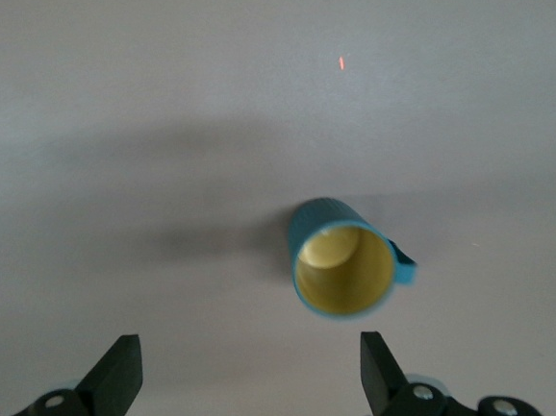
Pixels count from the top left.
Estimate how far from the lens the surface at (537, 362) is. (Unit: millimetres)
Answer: 427 mm
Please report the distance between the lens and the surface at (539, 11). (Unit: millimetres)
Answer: 334 mm
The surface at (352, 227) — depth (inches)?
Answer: 14.6 in
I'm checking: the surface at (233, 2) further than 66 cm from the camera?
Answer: Nope
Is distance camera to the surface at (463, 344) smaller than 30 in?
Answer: Yep
